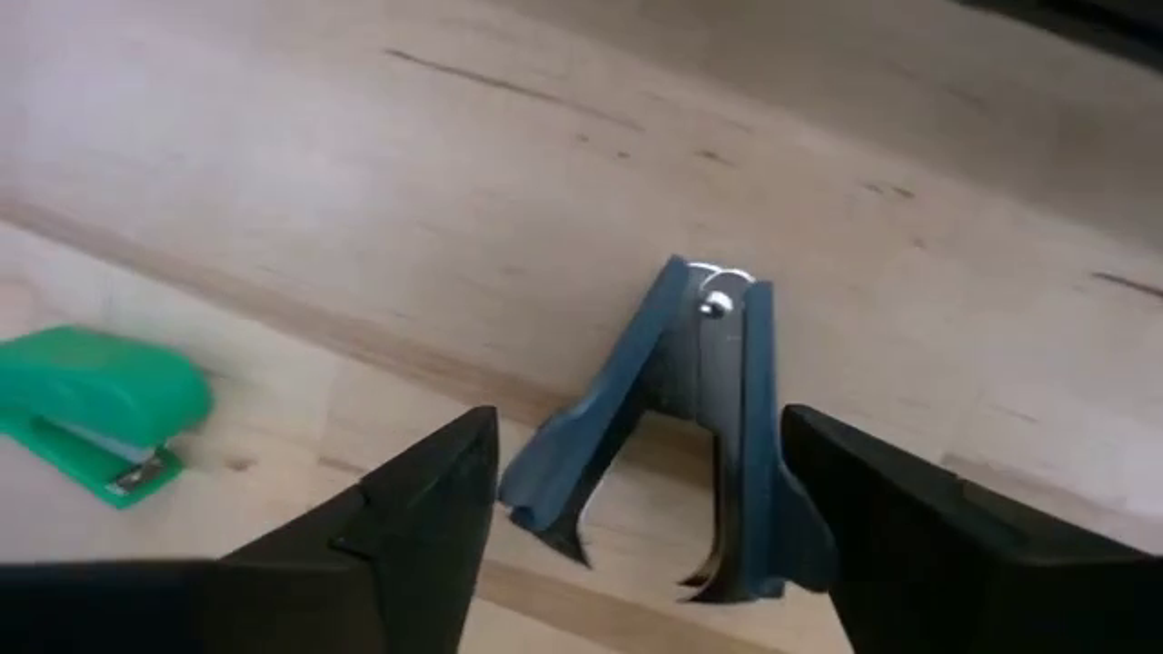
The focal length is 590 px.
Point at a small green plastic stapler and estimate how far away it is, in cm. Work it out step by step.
Pixel: (95, 409)
Endpoints: (58, 470), (125, 337)
Span in the image = √((125 − 58)² + (470 − 337)²) = 149 px
Real span ≈ 2.8 cm
Depth = focal length × real span ÷ span in the image = 590 × 2.8 ÷ 149 = 11.1 cm
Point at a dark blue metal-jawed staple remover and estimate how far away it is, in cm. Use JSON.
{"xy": [720, 373], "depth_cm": 9.7}
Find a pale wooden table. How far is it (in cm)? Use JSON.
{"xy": [945, 237], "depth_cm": 9.9}
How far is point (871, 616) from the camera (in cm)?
7.9
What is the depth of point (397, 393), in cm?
11.8
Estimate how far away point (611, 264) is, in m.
0.107
